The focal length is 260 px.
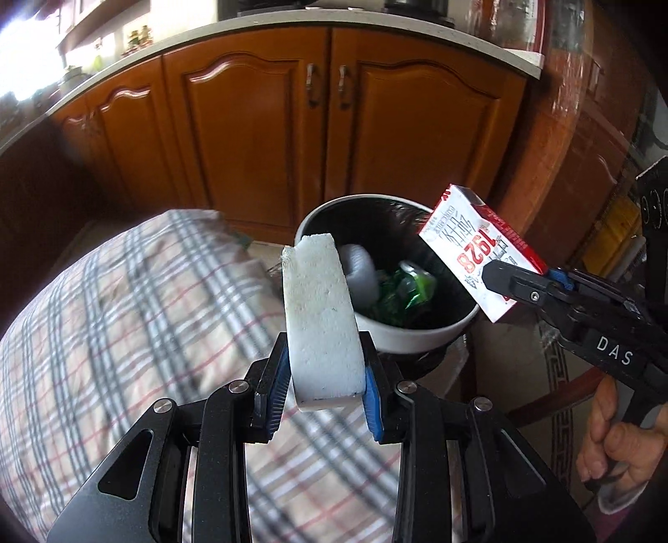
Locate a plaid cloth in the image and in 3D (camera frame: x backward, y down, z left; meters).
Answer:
(125,334), at (-0.201, 0.061, 0.200)

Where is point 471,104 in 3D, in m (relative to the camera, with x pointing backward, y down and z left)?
(-0.409, -0.385, -0.341)

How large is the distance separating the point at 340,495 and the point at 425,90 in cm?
66.3

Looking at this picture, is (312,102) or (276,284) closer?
(276,284)

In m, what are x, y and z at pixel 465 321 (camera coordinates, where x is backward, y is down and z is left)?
(-0.189, 0.040, -0.122)

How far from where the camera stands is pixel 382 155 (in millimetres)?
578

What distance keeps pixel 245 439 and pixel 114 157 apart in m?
1.117

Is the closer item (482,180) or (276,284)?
(276,284)

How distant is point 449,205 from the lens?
0.485 ft

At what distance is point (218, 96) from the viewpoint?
50.6 cm

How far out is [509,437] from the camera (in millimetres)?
47

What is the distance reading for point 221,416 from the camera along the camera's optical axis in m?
0.062

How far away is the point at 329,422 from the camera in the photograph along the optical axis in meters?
0.162

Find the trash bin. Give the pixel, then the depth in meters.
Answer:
[411, 341], 0.185 meters

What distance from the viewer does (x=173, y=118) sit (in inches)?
22.07

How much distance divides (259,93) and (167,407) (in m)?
0.653

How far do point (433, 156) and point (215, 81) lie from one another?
1.919ft

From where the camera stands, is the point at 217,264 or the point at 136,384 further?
the point at 217,264

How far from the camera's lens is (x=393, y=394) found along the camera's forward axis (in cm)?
7.5

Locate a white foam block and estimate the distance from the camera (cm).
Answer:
(319,317), 10.1 cm
